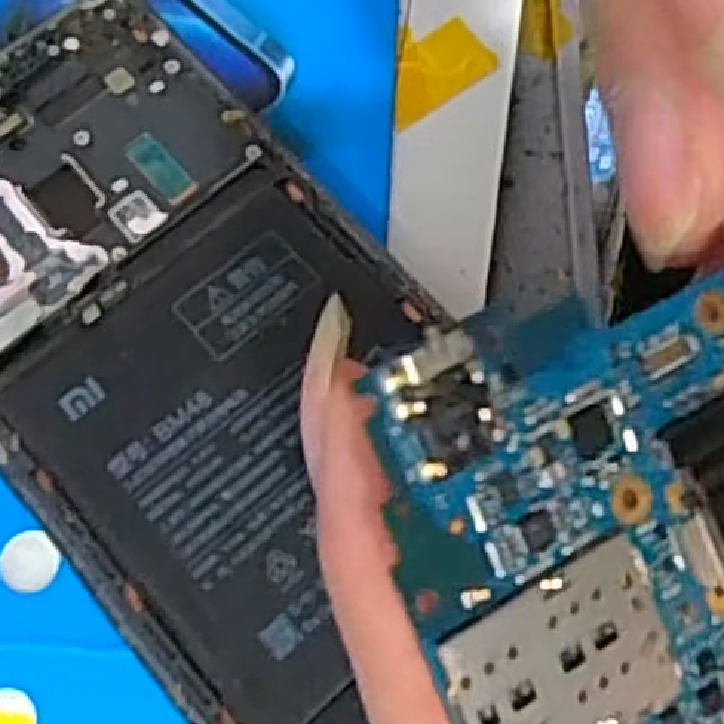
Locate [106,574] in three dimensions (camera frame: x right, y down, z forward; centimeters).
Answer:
(-4.2, 3.5, 18.5)

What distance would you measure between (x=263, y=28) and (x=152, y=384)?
8.1 cm

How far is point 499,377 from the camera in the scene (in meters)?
0.103

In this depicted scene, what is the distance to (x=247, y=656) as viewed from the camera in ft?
0.592

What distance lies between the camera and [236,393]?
19.2 cm

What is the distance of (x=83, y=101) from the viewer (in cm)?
21.4

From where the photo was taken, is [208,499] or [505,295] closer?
[208,499]

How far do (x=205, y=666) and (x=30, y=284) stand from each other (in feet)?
0.246

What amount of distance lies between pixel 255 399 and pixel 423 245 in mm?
46

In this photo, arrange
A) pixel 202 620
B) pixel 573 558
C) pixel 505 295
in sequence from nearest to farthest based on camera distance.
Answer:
pixel 573 558 < pixel 202 620 < pixel 505 295

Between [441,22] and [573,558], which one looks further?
[441,22]

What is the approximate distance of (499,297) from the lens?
0.215 meters

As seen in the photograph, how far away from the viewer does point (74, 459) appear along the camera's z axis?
0.189 metres

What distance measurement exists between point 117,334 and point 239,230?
0.029 metres

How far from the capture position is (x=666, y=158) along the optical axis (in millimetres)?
106

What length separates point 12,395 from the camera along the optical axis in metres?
0.192

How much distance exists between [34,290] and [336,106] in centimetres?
6.9

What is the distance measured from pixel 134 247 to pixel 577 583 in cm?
12.3

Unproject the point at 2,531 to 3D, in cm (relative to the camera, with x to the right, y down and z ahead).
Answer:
(-6.2, 2.9, 19.2)

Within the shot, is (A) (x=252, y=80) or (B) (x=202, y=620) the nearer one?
(B) (x=202, y=620)

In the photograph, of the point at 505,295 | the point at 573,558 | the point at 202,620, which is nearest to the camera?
the point at 573,558

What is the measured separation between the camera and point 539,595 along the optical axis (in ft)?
0.340

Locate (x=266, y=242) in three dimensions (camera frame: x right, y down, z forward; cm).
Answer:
(-1.7, -2.2, 20.2)
